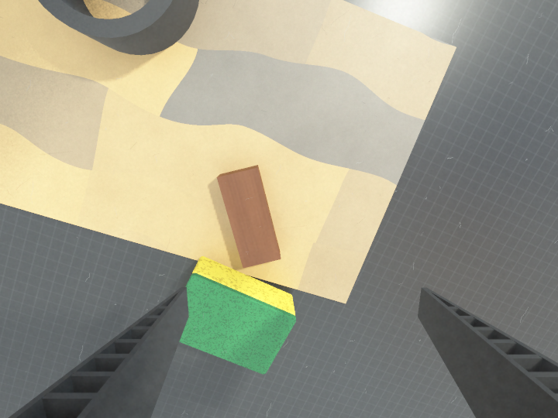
closer_to_gripper the sponge at (236,316) or the spot at (67,213) - the sponge at (236,316)
side shift to align with the spot at (452,250) - right 6in
the block at (249,216) left or right of hand - left
jaw tip to the spot at (37,210) distance - 10in
